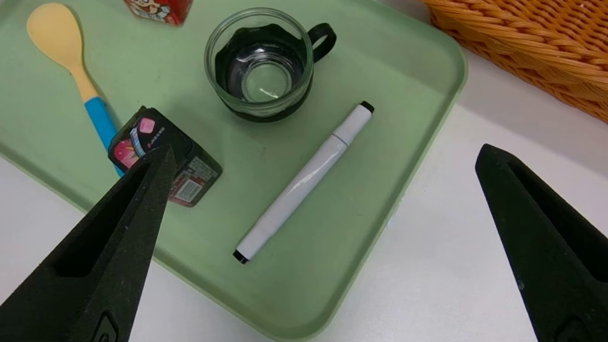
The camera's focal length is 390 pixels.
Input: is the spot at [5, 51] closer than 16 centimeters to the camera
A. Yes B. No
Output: B.
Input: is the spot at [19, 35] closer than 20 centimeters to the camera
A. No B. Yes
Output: A.
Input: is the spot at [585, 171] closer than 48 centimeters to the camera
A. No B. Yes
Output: B.
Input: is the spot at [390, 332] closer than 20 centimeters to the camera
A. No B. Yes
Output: A.
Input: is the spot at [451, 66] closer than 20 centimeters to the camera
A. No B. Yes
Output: A.
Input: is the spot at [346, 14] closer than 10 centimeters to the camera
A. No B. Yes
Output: A.
